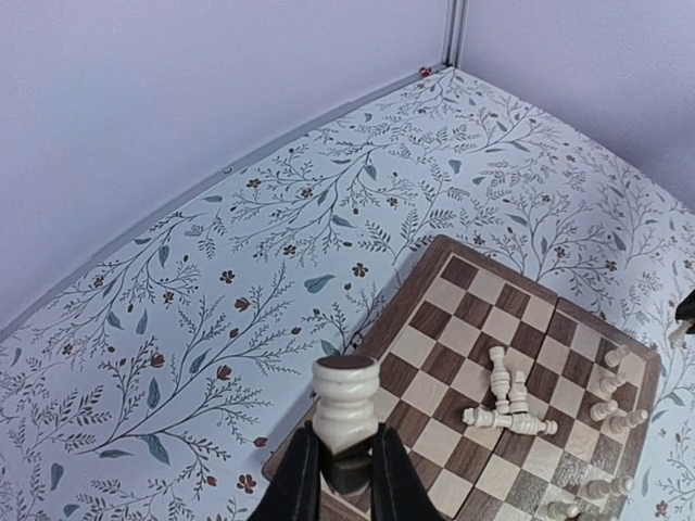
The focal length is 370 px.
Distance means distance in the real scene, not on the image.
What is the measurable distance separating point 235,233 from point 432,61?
576 millimetres

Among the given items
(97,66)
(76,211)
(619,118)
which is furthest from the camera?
(619,118)

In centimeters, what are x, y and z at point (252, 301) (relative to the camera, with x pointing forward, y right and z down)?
(36.5, -9.3, 4.7)

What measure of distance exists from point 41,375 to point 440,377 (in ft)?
1.395

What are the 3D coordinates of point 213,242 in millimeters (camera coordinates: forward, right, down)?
(413, -153, -14)

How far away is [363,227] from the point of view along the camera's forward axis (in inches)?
16.51

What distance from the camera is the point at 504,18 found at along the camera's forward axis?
22.60 inches

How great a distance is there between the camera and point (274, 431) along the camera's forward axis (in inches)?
11.35

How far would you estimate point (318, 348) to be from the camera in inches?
13.13

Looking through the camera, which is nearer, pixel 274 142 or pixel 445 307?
pixel 445 307

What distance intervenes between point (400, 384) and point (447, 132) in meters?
0.394

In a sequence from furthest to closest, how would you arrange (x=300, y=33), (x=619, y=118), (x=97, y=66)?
(x=619, y=118) → (x=300, y=33) → (x=97, y=66)

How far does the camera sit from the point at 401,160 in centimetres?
48.9

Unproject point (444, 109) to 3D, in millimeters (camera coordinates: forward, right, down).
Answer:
(571, 167, -244)

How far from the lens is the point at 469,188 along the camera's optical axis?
0.455 meters

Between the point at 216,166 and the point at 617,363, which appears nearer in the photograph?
the point at 617,363

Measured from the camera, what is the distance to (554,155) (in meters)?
0.500

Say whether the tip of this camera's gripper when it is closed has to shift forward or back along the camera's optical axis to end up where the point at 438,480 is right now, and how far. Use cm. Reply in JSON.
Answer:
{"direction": "forward", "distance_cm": 14.5}

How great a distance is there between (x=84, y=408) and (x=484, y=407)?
15.01 inches

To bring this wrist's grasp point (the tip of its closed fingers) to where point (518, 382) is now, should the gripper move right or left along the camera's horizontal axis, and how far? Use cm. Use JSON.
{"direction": "right", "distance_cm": 14.1}

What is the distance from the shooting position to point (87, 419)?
284 millimetres

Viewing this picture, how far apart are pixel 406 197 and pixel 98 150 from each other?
0.378 meters

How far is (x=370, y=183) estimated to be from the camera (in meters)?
0.462

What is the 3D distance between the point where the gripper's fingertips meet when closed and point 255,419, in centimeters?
23.4

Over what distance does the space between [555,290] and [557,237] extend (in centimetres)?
8.1

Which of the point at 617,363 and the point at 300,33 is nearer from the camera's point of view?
the point at 617,363

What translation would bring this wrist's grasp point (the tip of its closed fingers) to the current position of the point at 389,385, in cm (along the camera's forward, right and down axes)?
(19.3, 3.6, 5.5)
